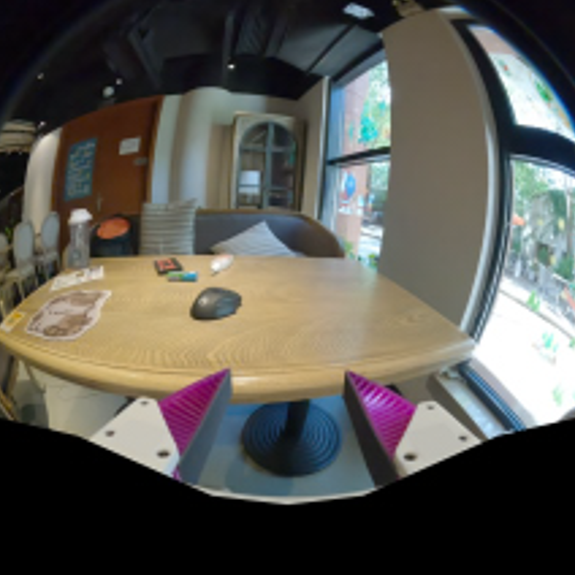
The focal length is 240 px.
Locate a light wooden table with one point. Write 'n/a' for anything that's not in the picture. (x=310, y=334)
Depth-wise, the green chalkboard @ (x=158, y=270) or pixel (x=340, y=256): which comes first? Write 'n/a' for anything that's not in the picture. n/a
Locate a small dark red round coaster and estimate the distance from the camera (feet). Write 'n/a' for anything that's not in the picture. n/a
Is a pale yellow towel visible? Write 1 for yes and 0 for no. 0
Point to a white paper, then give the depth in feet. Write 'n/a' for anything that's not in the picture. (x=221, y=264), 2 ft
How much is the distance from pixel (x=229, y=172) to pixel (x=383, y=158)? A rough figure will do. It's about 6 ft.
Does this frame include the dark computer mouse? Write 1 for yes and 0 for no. 1
